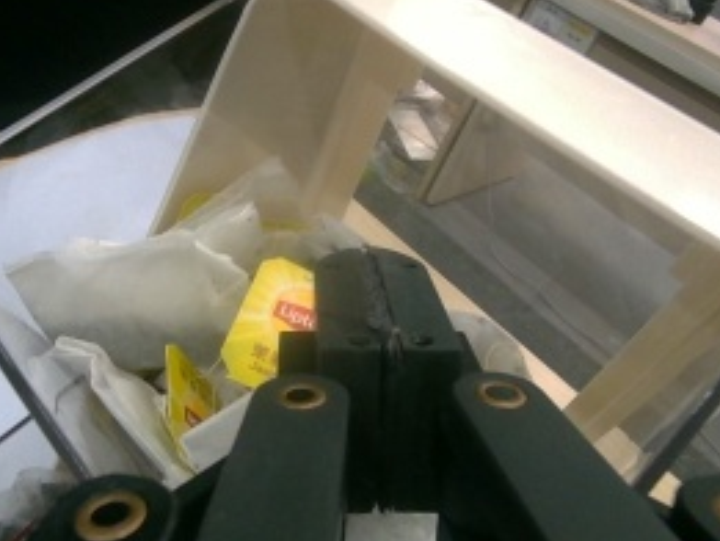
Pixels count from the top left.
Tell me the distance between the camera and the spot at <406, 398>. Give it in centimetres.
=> 8.2 cm
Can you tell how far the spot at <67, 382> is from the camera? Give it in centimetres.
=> 12.4 cm
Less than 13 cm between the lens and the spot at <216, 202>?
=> no
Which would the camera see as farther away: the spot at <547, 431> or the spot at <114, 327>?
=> the spot at <114, 327>
